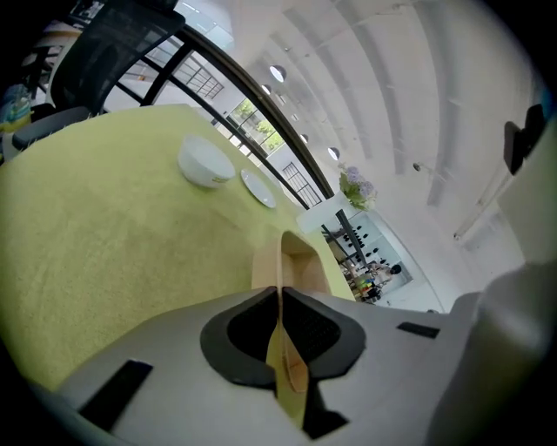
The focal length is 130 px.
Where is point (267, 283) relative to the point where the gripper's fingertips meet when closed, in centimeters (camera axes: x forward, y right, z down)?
(0.8, -1.9, 0.7)

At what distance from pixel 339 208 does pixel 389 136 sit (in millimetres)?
4105

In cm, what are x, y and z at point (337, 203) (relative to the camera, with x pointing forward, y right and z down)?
(52.0, 24.1, -7.2)

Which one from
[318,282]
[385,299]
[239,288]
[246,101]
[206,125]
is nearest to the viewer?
[239,288]

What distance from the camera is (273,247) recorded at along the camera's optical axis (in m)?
0.13

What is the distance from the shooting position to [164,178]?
0.458ft

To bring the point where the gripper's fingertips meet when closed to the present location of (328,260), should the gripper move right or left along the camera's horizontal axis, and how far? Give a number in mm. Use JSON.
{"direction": "right", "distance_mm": 259}

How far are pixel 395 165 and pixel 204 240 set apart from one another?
16.394 ft

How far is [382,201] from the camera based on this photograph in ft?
11.33

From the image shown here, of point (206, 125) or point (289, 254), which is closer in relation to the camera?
point (289, 254)

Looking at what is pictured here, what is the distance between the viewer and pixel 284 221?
440 millimetres

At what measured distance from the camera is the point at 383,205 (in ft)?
11.14

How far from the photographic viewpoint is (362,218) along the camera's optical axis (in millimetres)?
4673

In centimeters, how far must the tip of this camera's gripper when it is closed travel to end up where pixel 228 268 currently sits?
8.7

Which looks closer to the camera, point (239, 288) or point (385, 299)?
point (239, 288)

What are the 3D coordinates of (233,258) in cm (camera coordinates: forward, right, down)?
(17.4, -6.4, 5.3)

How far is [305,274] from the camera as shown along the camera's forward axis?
189 millimetres

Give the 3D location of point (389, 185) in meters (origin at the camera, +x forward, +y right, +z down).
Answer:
(3.430, 3.535, -1.116)

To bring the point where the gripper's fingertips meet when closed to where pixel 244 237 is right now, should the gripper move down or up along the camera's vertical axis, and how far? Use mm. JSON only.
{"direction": "up", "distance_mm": 24}

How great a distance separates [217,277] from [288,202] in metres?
0.56

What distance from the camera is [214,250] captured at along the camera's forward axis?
0.15 meters

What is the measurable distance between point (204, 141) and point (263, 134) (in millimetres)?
5733

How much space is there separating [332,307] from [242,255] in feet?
0.49

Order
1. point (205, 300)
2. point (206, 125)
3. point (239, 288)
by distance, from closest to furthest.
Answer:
point (205, 300)
point (239, 288)
point (206, 125)

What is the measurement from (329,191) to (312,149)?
18.760 feet

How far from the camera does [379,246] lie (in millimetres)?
3850

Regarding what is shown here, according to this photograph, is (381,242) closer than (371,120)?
No
